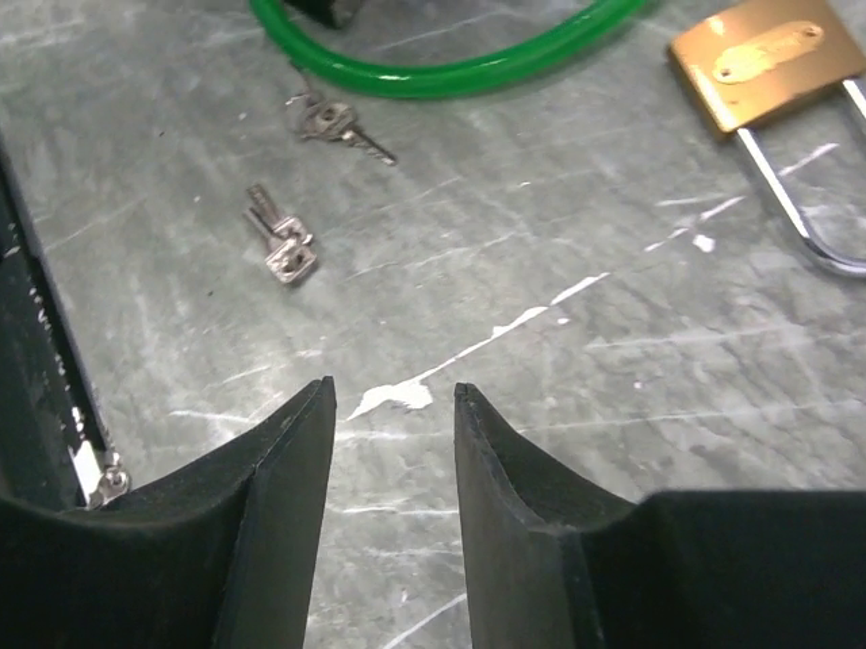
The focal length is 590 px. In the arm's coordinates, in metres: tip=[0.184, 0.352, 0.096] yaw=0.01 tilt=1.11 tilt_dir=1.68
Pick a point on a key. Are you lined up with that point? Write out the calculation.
Key: pixel (290, 260)
Where the gripper would land if lowered vertically: (446, 417)
Gap right in the picture ~ -0.066 m
Gap up in the picture ~ 0.067 m
Picture right, in the arm's axes = (cos(yaw), sin(yaw)) = (cos(0.01), sin(0.01)) = (1.000, 0.010)
Picture up, in the arm's axes = (-sin(yaw), cos(yaw)) = (-0.010, 1.000)
Move = gap right * picture right + gap up * picture up = -0.066 * (1.000, 0.010) + 0.067 * (-0.010, 1.000) = (-0.067, 0.066) m
Target = tip + move = (0.184, 0.352) + (-0.067, 0.066) = (0.117, 0.418) m
Length of the move = sqrt((-0.067)**2 + 0.066**2) = 0.094 m
Lined up (within 0.02 m)? 0.094 >= 0.02, so no
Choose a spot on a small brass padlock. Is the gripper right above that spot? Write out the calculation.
Small brass padlock: pixel (771, 53)
Where the gripper would land if lowered vertically: (446, 417)
Gap right in the picture ~ 0.127 m
Gap up in the picture ~ 0.131 m
Picture right, in the arm's axes = (cos(yaw), sin(yaw)) = (cos(0.01), sin(0.01)) = (1.000, 0.010)
Picture up, in the arm's axes = (-sin(yaw), cos(yaw)) = (-0.010, 1.000)
Move = gap right * picture right + gap up * picture up = 0.127 * (1.000, 0.010) + 0.131 * (-0.010, 1.000) = (0.126, 0.132) m
Target = tip + move = (0.184, 0.352) + (0.126, 0.132) = (0.310, 0.484) m
Length of the move = sqrt(0.126**2 + 0.132**2) = 0.182 m
Lined up (within 0.02 m)? 0.182 >= 0.02, so no
